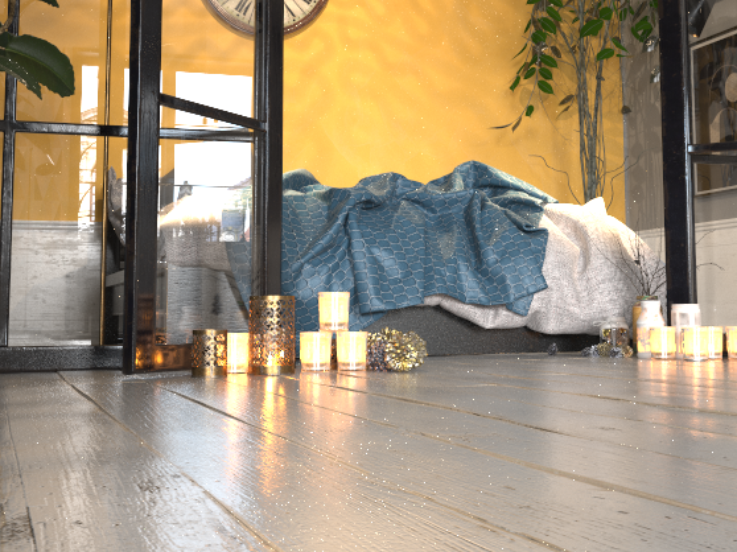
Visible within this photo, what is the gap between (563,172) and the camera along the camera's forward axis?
6.52 m

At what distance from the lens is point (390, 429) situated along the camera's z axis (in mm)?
1461

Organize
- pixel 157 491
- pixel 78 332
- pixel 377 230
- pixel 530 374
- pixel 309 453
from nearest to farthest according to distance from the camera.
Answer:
pixel 157 491 < pixel 309 453 < pixel 530 374 < pixel 78 332 < pixel 377 230

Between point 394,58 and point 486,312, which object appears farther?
point 394,58

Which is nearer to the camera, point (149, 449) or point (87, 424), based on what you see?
point (149, 449)

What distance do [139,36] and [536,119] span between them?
4.04 metres

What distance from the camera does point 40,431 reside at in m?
1.49

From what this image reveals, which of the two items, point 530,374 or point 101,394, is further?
point 530,374

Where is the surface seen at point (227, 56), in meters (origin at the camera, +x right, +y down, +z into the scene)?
(-0.37, -0.58, 3.07)

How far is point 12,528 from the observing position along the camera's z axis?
0.81m

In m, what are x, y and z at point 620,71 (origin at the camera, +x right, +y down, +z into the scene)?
(1.46, -1.18, 6.65)

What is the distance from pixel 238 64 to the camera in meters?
3.11

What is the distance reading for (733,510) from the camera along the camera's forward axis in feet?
2.74

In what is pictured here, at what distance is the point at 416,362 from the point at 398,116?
345 cm

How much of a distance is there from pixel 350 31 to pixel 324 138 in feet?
1.97

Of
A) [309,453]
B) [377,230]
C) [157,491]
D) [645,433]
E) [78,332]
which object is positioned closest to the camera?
[157,491]

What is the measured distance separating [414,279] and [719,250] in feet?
3.18

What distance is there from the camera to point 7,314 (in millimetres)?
3067

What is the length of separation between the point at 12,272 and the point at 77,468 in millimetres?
2089

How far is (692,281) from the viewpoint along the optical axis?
3644 millimetres

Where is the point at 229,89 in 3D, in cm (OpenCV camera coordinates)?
(-37, -49, 307)

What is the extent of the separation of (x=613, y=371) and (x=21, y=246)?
1.54 metres

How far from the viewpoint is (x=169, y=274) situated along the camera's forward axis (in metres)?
2.84
